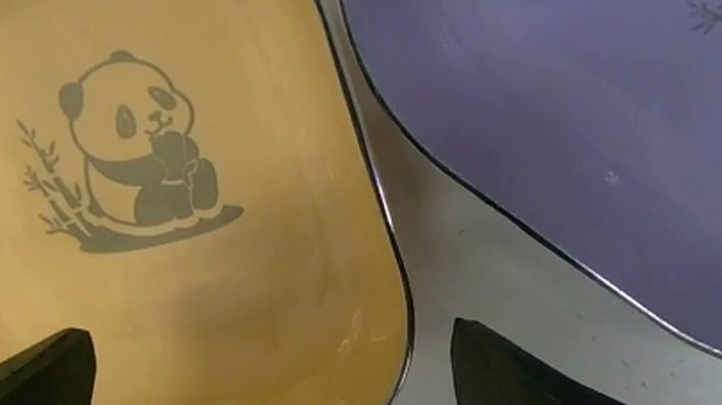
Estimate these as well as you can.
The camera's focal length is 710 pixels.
**Based on this wrist cam shot, is the glossy lavender panda plate at (603, 11) left of where the TCP is now?**
No.

**Would you say the yellow plate at (41, 102) is less than 5 cm from the gripper's fingertips?**
No.

**How far does the TCP still need to travel forward to reach the level of the glossy lavender panda plate at (603, 11)?**
I'd say 4.1 cm.

